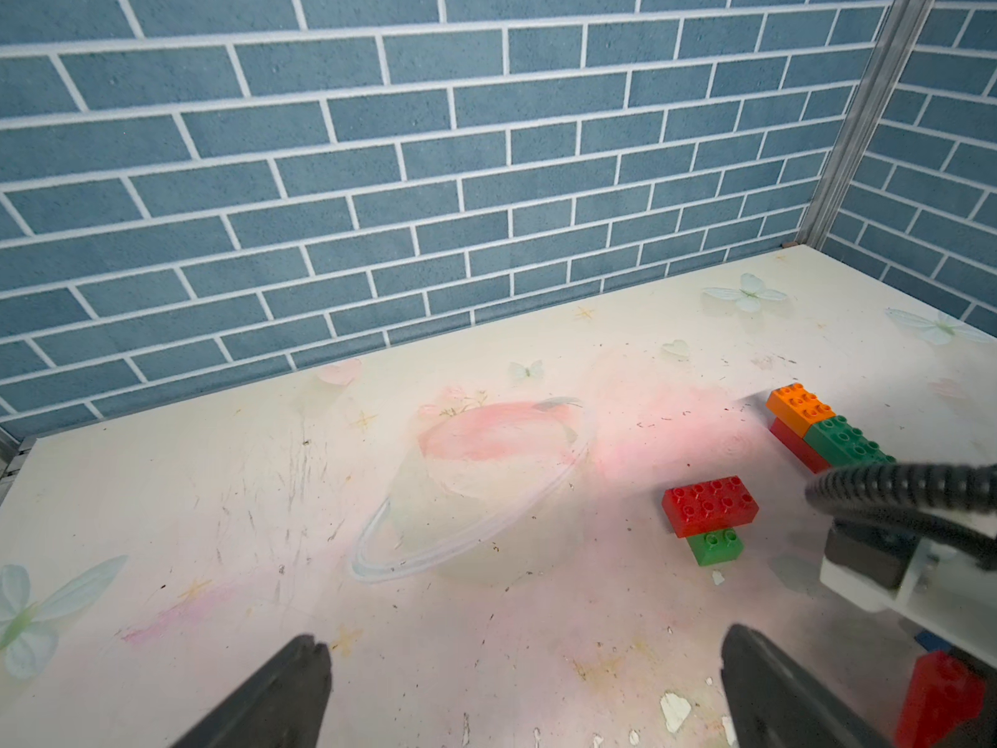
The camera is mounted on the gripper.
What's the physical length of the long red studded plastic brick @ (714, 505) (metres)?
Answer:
About 0.067m
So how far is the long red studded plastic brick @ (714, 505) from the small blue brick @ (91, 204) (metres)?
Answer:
About 0.592m
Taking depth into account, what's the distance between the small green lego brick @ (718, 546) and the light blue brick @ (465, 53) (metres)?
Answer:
About 0.482m
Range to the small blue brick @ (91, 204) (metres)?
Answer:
About 0.377m
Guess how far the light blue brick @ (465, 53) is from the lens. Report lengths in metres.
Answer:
About 0.411m
